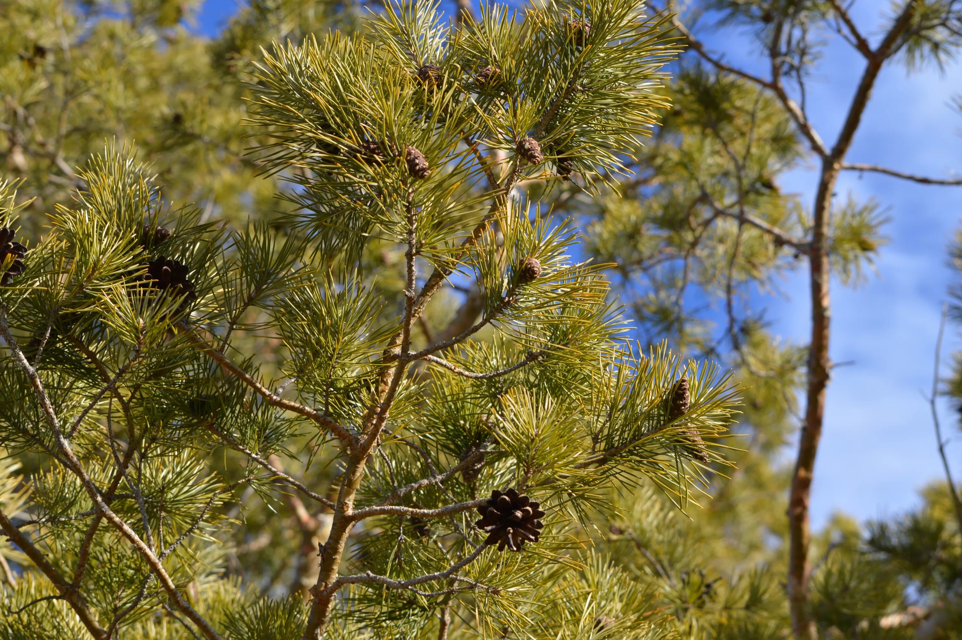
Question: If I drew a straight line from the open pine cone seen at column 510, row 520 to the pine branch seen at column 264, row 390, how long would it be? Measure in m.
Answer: 0.202

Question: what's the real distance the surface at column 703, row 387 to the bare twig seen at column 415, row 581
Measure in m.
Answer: 0.236

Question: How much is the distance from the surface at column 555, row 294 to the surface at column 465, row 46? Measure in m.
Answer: 0.218

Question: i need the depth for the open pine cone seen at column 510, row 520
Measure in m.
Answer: 0.638

